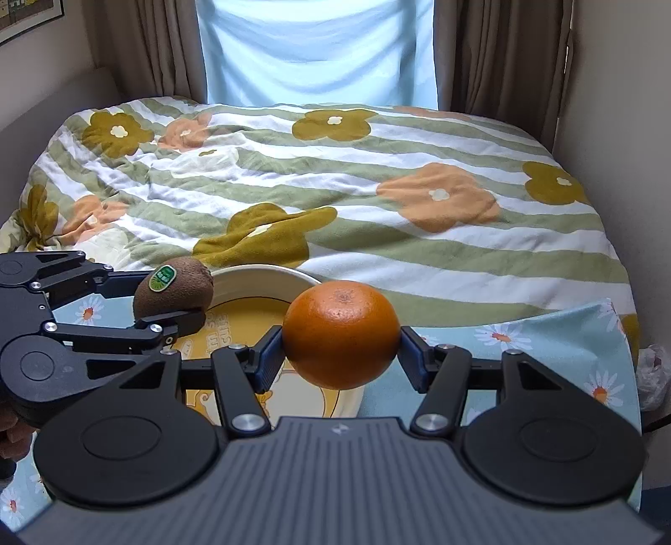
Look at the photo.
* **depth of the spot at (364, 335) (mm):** 118
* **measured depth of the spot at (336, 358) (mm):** 116
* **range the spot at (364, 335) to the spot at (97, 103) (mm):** 1703
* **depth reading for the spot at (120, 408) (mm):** 51
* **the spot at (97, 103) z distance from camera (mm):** 1038
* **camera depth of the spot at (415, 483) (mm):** 41
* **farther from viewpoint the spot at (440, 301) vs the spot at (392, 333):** spot at (440, 301)
